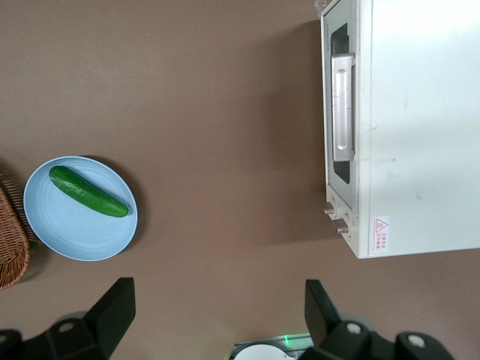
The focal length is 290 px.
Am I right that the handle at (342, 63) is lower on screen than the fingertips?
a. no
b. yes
a

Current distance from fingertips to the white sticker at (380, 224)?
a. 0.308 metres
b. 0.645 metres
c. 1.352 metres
a

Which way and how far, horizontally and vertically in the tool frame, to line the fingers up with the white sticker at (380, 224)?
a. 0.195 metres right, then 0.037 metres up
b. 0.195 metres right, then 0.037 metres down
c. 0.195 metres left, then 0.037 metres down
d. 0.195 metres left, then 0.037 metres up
b

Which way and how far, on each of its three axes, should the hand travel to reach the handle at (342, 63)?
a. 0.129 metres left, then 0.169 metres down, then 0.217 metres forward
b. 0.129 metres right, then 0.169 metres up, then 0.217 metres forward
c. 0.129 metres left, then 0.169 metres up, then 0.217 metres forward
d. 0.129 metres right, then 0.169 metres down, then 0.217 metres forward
b

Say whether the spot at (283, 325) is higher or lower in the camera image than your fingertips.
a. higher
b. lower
b

